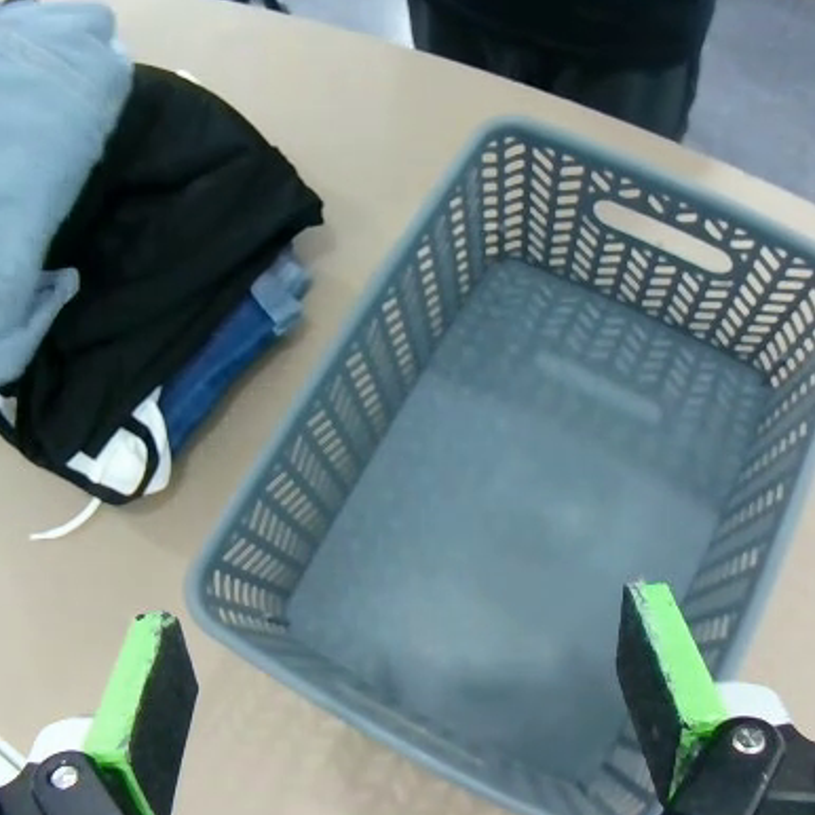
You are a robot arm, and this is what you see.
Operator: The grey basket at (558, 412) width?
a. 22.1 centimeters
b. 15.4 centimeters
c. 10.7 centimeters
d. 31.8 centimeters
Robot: a
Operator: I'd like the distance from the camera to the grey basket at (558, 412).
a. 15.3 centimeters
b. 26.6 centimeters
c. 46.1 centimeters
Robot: c
